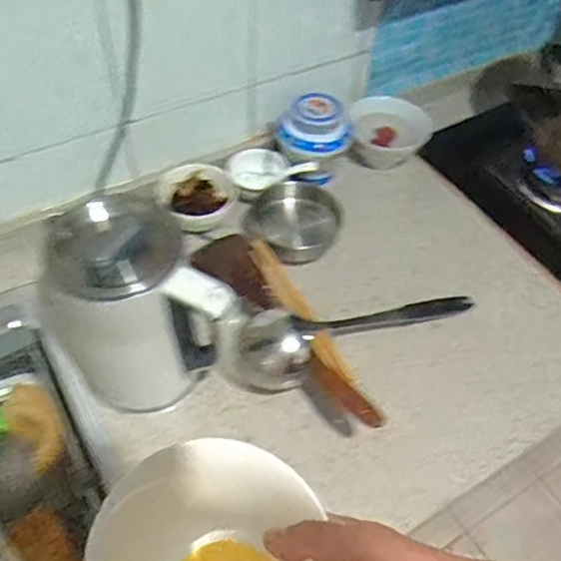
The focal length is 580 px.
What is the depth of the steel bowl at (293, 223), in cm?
85.7
